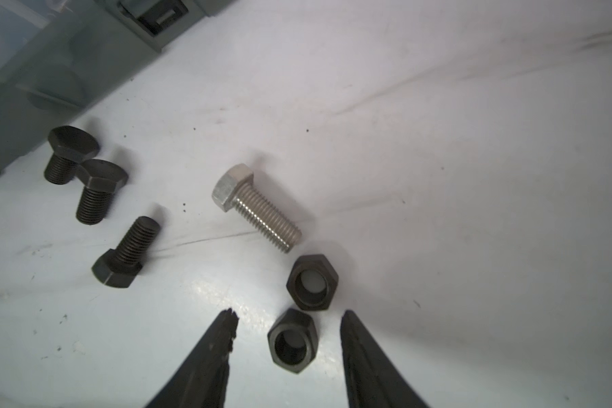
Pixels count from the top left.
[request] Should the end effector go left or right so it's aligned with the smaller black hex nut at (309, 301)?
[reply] right
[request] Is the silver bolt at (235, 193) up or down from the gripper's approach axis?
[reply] up
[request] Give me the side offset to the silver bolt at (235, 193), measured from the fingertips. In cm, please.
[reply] 2.3 cm to the left
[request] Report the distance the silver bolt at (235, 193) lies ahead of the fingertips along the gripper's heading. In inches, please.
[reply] 1.7 in
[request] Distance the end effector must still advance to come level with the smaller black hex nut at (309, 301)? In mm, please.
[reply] 18 mm
